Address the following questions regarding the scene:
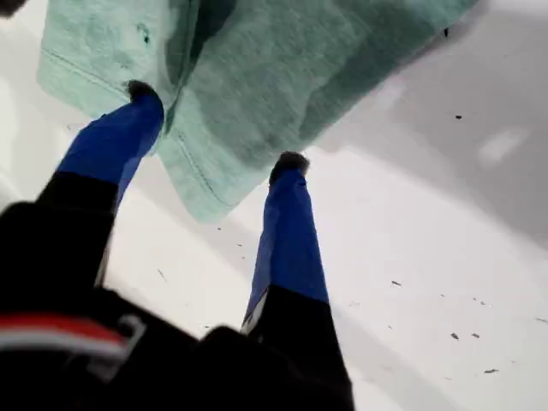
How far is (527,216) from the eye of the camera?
0.147 metres

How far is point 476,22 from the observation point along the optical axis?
0.403ft

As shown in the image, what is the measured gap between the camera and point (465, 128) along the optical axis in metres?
0.141

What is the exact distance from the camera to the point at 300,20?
14.1 cm

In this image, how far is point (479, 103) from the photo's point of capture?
135mm
